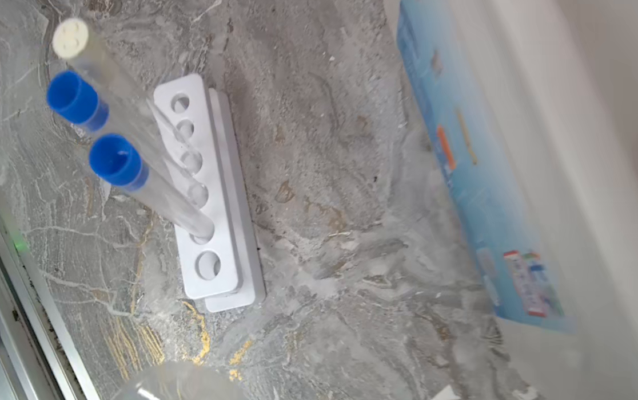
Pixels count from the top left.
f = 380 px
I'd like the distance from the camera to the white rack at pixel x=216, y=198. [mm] I'd say 240mm.
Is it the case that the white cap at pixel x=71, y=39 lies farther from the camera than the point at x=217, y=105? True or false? false
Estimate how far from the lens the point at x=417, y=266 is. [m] The depth is 0.273m.
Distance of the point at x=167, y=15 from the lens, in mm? Roughly 329mm.
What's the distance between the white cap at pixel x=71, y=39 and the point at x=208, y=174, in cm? Roughly 11.5cm.
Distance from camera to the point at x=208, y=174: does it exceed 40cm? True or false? false
